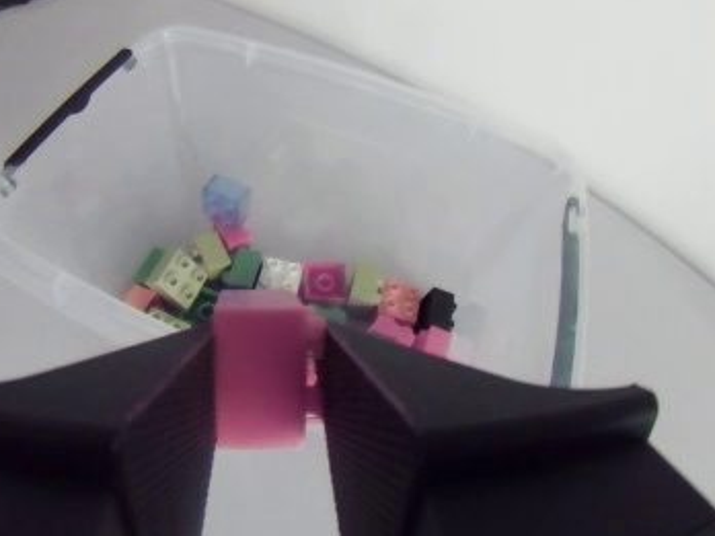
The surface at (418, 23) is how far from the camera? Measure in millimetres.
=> 488 millimetres
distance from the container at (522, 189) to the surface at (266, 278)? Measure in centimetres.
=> 19.3 centimetres
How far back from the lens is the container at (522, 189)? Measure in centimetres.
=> 27.4 centimetres
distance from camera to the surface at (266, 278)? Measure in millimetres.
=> 345 millimetres
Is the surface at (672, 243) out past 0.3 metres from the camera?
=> yep
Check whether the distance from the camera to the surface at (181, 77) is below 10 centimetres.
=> nope
